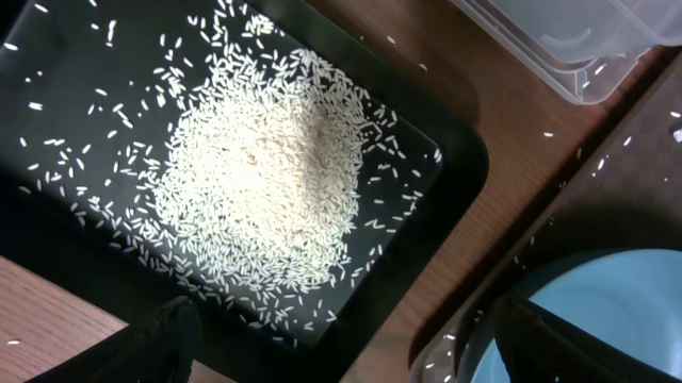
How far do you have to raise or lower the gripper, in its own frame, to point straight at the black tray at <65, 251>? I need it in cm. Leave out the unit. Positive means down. 4.4
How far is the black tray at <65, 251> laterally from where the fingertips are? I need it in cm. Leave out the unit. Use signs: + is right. -15.7
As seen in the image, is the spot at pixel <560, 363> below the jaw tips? yes
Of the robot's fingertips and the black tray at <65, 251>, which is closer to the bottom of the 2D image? the robot's fingertips
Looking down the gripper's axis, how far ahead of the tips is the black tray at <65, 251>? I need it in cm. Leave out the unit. 8.8
